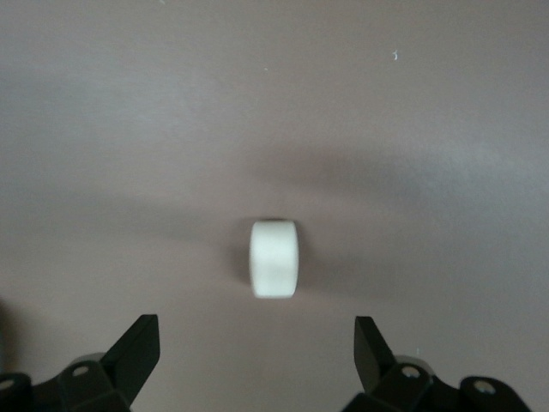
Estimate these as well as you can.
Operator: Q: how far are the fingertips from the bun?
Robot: Roughly 9.0 cm
